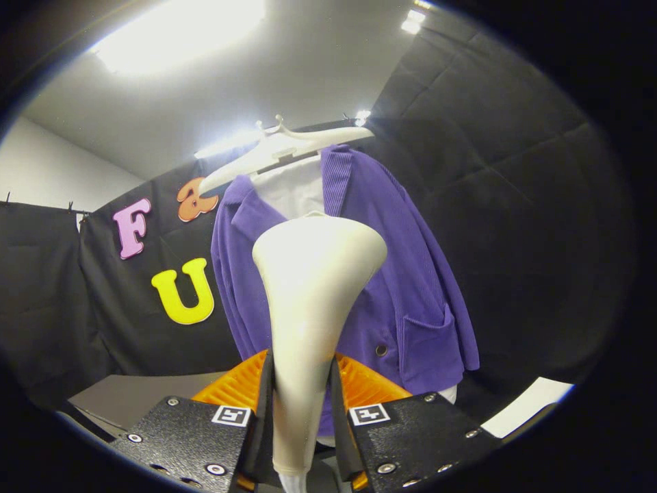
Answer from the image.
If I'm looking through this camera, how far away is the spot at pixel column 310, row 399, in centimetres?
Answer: about 9.9 centimetres
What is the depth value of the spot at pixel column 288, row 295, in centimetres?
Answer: about 12.8 centimetres
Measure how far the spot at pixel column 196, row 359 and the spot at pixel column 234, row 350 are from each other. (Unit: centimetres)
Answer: about 20.1 centimetres
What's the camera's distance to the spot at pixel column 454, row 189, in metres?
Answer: about 0.723 metres
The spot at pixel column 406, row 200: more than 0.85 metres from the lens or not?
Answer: no
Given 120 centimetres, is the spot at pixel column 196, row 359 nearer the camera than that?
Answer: yes
